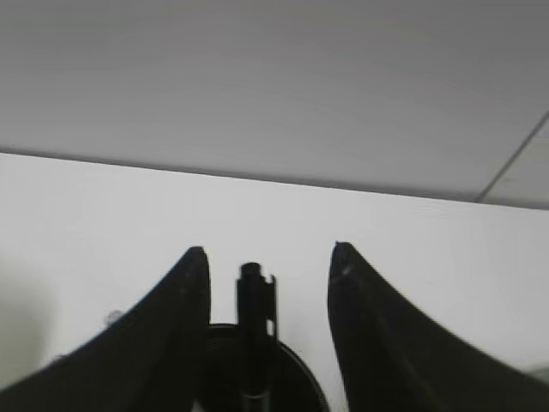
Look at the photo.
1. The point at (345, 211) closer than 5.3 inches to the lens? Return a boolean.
false
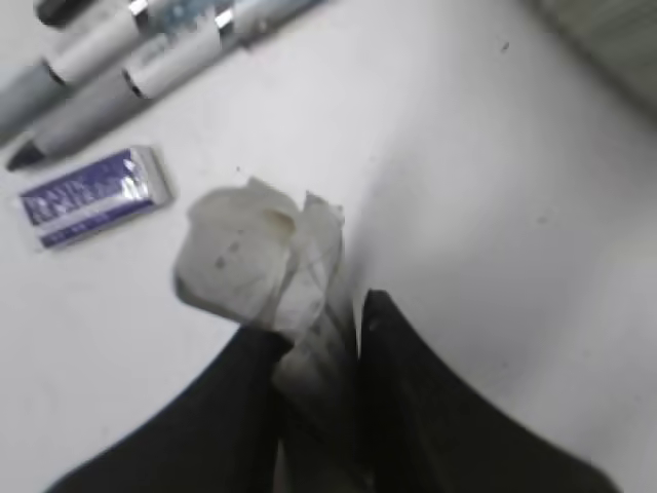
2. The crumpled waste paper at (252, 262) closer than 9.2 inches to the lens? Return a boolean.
true
